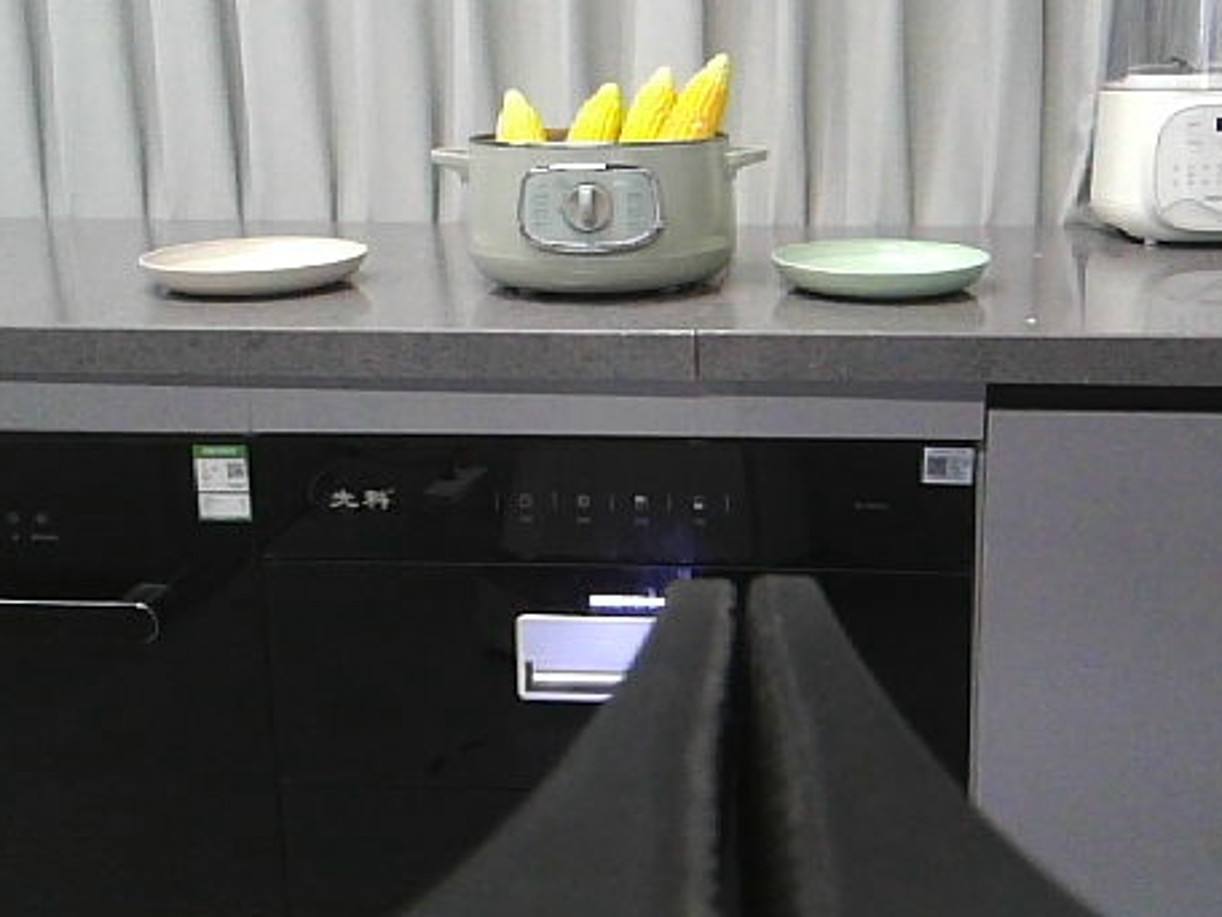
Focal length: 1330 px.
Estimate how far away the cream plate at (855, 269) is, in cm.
116.0
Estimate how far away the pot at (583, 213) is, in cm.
119.1
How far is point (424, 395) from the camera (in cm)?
108.1
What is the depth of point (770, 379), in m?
1.05
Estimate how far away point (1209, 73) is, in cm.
146.2
